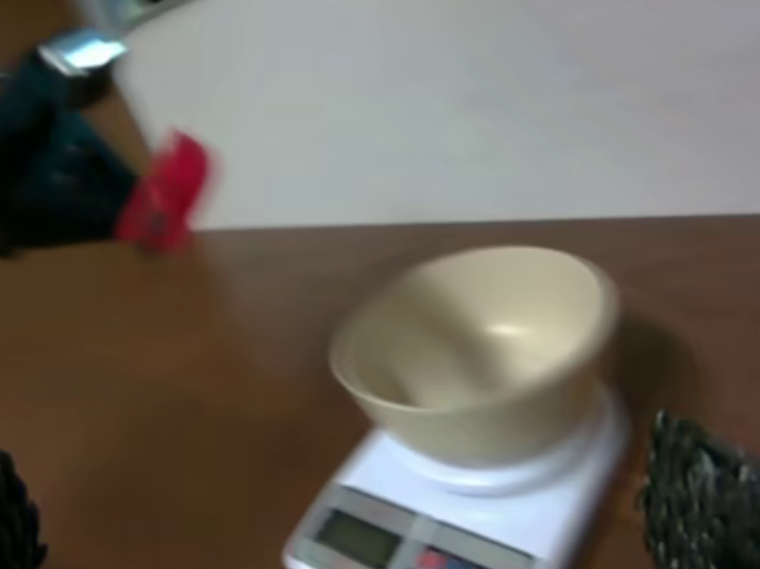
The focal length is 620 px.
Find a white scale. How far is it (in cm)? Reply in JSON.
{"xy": [428, 541], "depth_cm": 34.5}
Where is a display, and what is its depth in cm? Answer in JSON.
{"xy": [356, 539], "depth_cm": 36.8}
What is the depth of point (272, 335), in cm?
66.6
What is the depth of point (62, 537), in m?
0.502
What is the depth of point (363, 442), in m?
0.465
